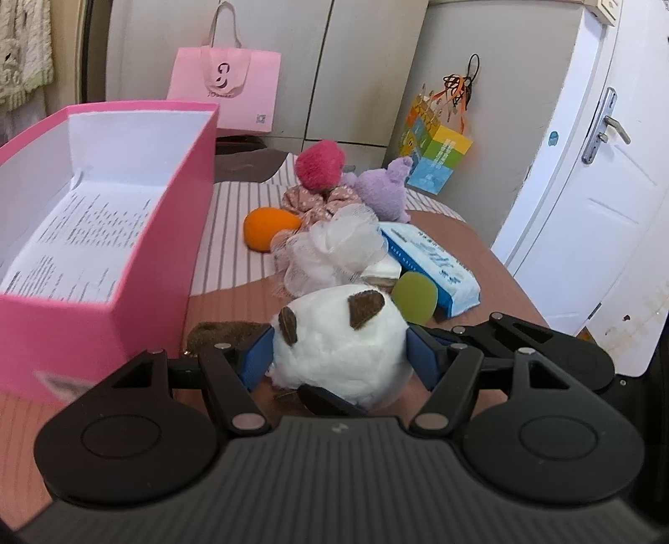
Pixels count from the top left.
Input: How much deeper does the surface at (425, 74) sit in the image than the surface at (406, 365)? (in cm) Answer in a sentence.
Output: The camera's distance to the surface at (425, 74) is greater than its distance to the surface at (406, 365) by 81.4 cm.
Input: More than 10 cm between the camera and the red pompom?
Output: yep
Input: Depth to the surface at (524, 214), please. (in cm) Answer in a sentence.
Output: From the viewpoint of this photo, the surface at (524, 214) is 65.5 cm away.
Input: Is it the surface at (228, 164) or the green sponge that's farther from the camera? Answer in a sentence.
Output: Comparing how far the surface at (228, 164) and the green sponge are from the camera, the farther is the surface at (228, 164).
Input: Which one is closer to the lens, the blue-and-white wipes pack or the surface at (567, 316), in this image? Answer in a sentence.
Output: Between the blue-and-white wipes pack and the surface at (567, 316), the one that comes first in depth is the blue-and-white wipes pack.
